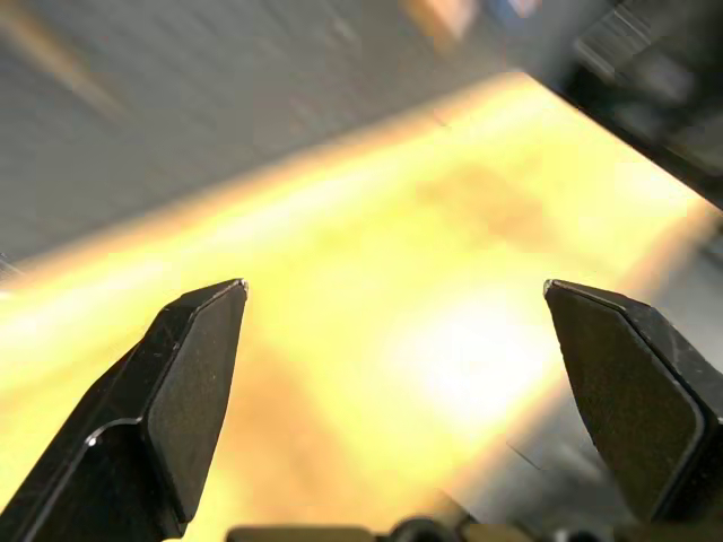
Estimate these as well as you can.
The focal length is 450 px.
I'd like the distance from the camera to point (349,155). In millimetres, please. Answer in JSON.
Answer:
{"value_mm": 456}
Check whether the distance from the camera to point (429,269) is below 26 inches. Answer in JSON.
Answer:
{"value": true}
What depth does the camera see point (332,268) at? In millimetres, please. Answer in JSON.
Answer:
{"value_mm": 362}
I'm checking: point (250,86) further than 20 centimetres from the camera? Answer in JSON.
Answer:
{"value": true}
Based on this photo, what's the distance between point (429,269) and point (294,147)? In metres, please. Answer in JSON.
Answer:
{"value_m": 0.175}
